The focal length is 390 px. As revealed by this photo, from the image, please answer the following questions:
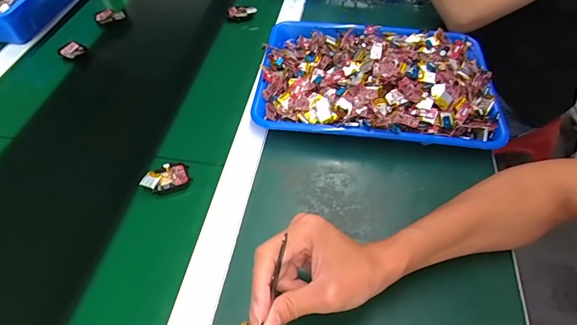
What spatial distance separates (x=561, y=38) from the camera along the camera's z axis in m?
0.666

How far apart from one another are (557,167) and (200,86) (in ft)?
1.820

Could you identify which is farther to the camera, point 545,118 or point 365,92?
point 545,118

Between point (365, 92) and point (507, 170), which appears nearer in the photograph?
point (507, 170)

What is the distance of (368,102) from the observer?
48.9 centimetres

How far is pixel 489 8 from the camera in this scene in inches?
24.91

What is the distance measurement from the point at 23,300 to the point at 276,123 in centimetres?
70.4

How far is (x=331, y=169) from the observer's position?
1.590 feet

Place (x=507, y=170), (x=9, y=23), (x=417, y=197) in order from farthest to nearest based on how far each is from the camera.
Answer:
1. (x=9, y=23)
2. (x=417, y=197)
3. (x=507, y=170)

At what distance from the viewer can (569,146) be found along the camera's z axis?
1319mm

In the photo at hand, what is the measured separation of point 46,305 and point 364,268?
31.56 inches

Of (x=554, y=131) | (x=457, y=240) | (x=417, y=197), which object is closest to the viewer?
(x=457, y=240)

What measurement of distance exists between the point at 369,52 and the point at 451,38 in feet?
0.472

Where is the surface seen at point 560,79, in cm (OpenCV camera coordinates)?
(52.6, -16.1, 74.4)

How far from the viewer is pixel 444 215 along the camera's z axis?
37.4 centimetres

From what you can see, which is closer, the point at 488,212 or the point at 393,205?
the point at 488,212

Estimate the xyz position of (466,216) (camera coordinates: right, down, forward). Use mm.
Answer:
(172, 52, 373)

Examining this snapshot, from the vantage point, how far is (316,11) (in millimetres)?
771

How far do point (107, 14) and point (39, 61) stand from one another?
0.146 metres

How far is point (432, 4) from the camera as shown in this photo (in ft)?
2.322

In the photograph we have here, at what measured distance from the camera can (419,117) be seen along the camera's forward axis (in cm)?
48.6

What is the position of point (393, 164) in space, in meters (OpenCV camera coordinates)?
(0.135, 0.003, 0.491)

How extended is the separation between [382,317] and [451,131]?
24.8 centimetres
